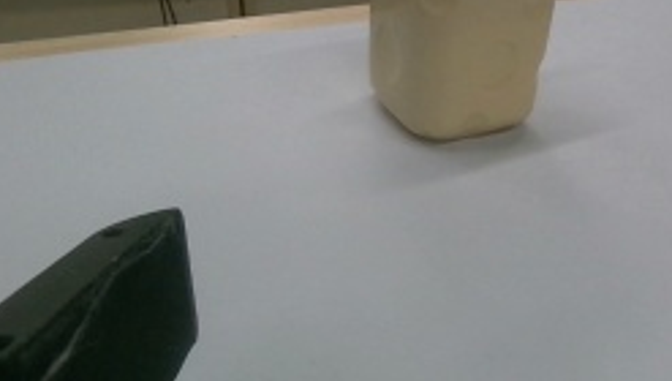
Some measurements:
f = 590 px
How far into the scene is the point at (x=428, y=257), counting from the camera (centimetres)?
24.7 cm.
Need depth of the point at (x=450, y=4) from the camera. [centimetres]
Depth: 27.1 cm.
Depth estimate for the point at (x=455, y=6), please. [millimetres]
The depth is 272 mm.
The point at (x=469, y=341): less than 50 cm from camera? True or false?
true
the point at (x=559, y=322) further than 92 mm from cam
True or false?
true
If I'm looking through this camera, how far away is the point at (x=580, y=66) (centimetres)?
Its depth is about 41.4 cm.
